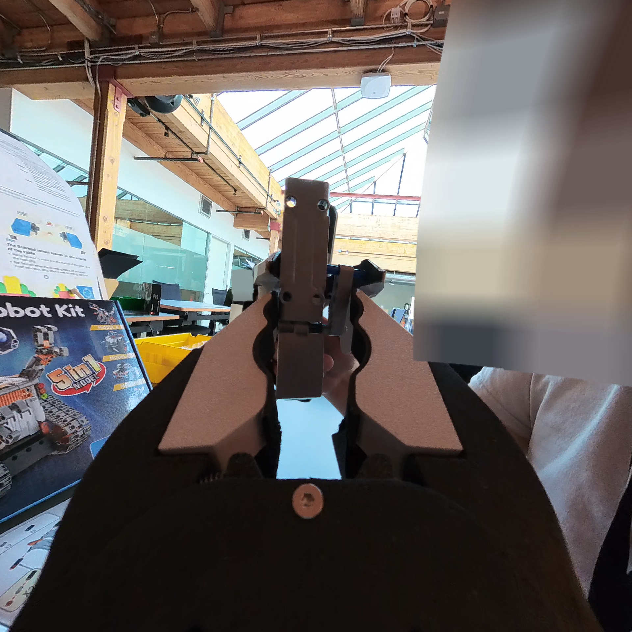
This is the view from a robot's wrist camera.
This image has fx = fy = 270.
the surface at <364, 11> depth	2.101 m
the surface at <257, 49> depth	2.269 m
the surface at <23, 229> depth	0.407 m
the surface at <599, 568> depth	0.183 m
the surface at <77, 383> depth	0.315 m
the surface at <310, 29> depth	2.153 m
